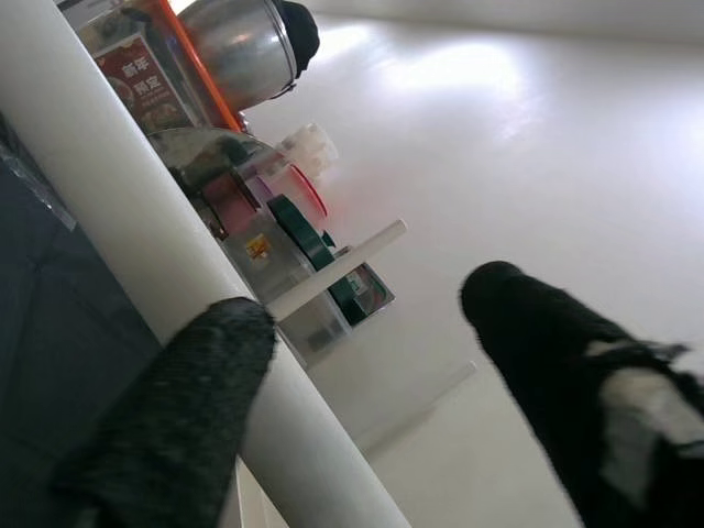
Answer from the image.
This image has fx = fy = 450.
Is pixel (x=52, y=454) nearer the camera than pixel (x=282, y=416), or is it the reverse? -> Pixel (x=282, y=416).
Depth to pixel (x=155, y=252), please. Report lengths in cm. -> Approximately 12.3 centimetres.
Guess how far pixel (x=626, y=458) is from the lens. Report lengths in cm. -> Approximately 6.6 centimetres.
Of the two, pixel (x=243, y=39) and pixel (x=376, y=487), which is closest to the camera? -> Pixel (x=376, y=487).
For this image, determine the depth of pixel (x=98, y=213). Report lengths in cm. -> Approximately 12.3 centimetres.
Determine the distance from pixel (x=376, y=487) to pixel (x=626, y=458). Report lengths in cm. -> Approximately 9.0 centimetres.
